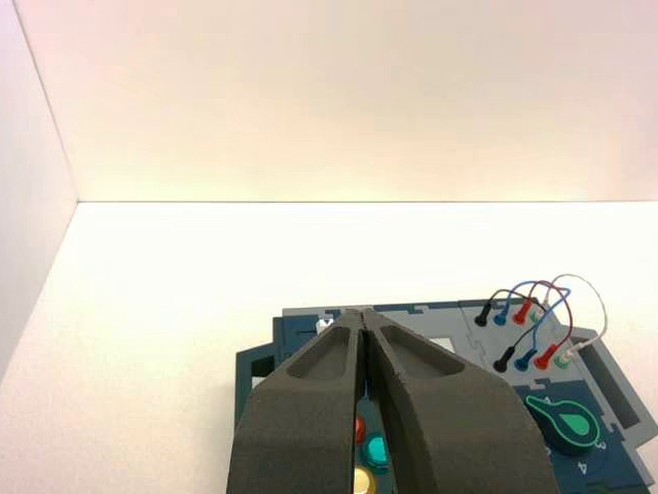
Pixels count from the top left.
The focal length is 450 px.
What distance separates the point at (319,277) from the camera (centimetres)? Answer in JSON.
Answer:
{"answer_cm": 62.7}
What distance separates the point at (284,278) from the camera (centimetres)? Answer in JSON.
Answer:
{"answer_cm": 61.9}
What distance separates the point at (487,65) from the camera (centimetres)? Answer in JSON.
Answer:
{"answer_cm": 62.1}
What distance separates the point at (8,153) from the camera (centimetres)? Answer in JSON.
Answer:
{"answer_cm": 50.1}
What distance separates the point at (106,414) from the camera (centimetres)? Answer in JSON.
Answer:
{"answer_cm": 46.3}
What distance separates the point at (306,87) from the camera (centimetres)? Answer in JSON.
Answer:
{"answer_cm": 61.5}
